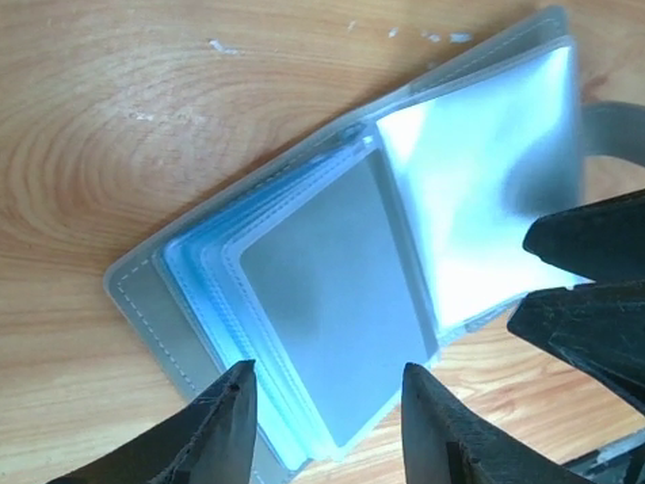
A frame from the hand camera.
**Question:** Looking at this frame, how far are the fingertips from the card holder at (348,258), in cm? Round it. Tell me briefly.
**Answer:** 4 centimeters away.

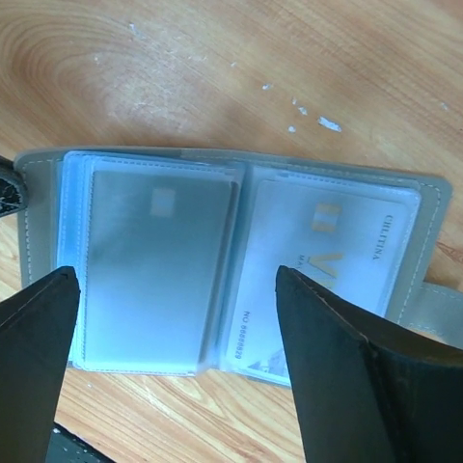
**Question:** Looking at this frame, how far are the fingertips from the card holder at (176,224), in cm? Round it. Tell me briefly.
**Answer:** 2 centimeters away.

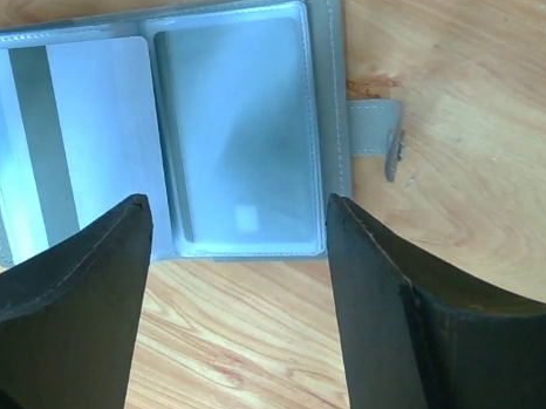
**Question:** Looking at this frame, how far are the fingertips from the card holder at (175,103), in cm? Round it. Tell me briefly.
**Answer:** 6 centimeters away.

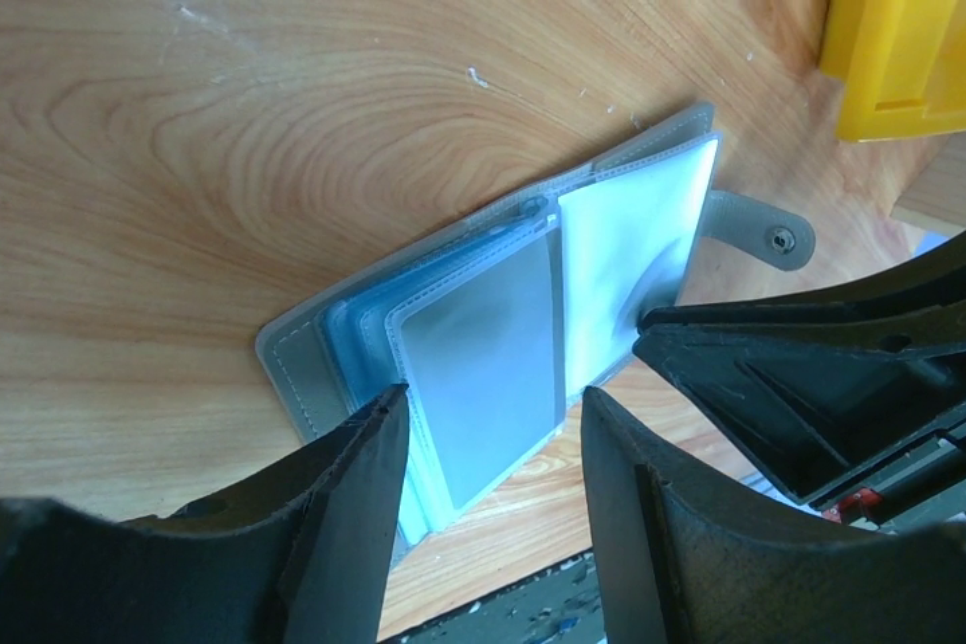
**Question:** Looking at this frame, how far are the fingertips from the yellow bin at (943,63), in cm? Round it. Tell me briefly.
**Answer:** 23 centimeters away.

